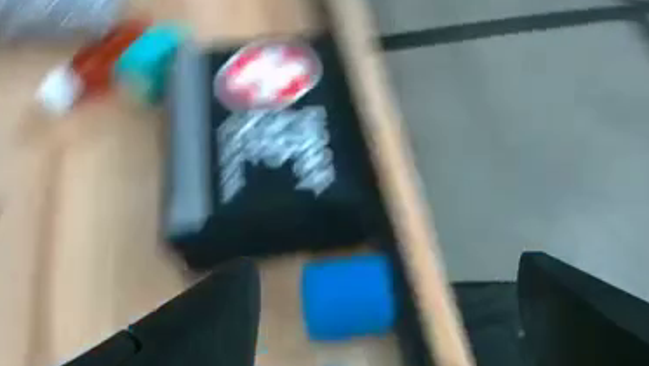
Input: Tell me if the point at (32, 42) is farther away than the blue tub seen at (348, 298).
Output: Yes
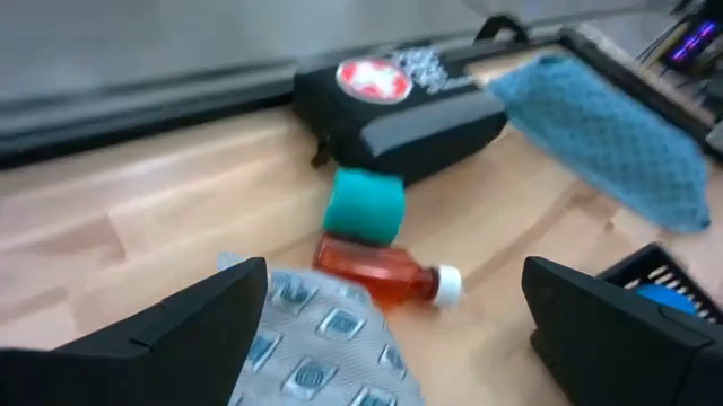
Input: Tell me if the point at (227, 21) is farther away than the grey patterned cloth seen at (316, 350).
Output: Yes
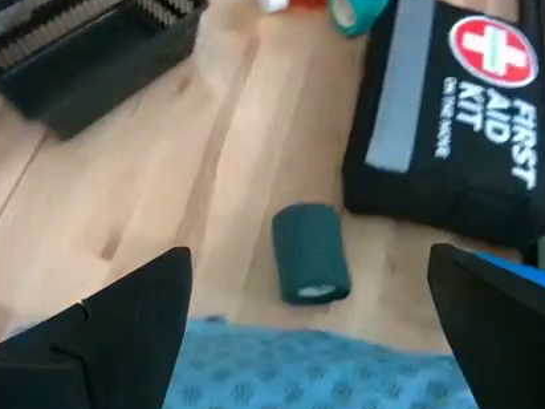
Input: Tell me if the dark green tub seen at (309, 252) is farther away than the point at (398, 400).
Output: Yes
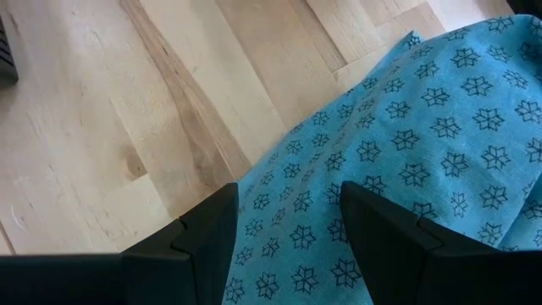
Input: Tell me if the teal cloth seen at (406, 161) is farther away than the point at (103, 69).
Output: No
